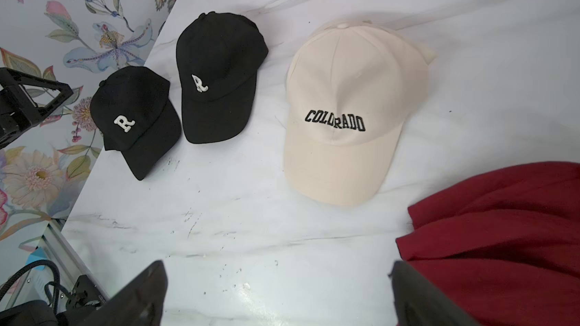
The gap between the jaw tips and the black cap at pixel (220, 47) is about 375 millimetres.
